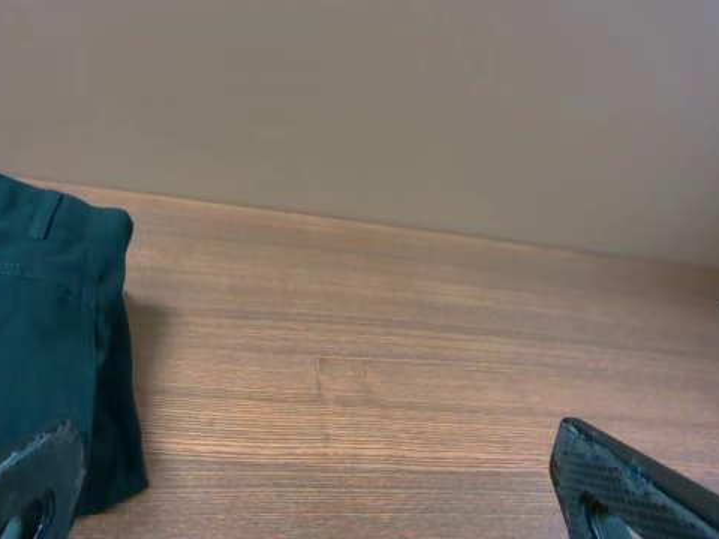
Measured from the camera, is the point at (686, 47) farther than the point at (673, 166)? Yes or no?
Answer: no
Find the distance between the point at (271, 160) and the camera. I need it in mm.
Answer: 578 mm
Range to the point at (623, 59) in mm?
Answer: 583 mm
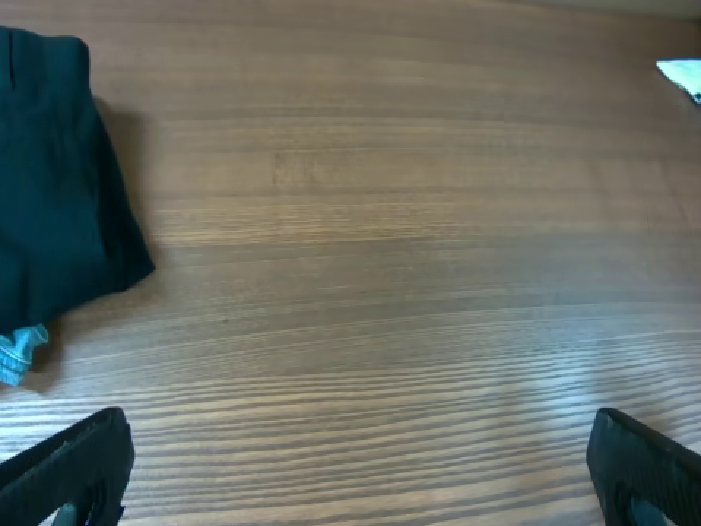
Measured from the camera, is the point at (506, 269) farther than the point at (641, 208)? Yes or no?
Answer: no
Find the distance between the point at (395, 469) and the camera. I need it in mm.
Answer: 361 mm
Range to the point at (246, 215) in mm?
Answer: 433 mm
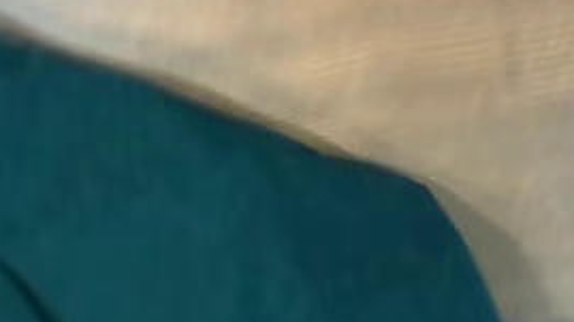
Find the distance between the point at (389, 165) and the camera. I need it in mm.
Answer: 289 mm
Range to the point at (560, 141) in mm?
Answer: 276 mm
